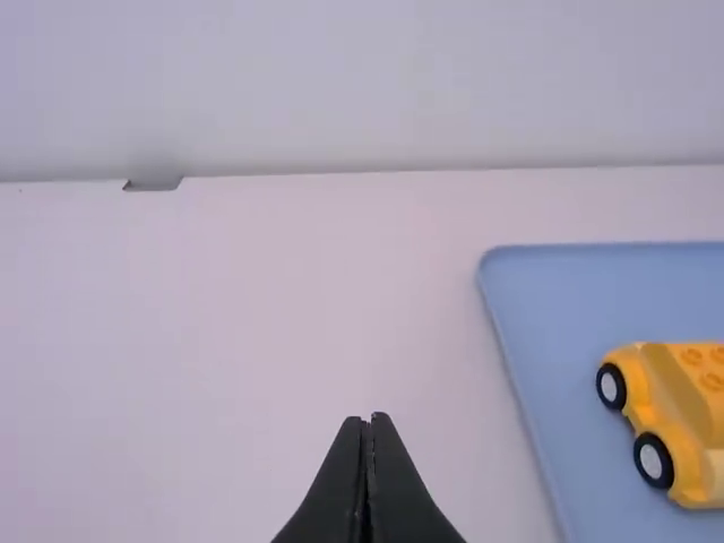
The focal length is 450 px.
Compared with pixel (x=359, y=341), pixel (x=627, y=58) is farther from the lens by 0.151 metres.
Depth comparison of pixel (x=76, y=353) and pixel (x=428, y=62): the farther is pixel (x=428, y=62).
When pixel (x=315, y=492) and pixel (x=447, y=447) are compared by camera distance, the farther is pixel (x=447, y=447).
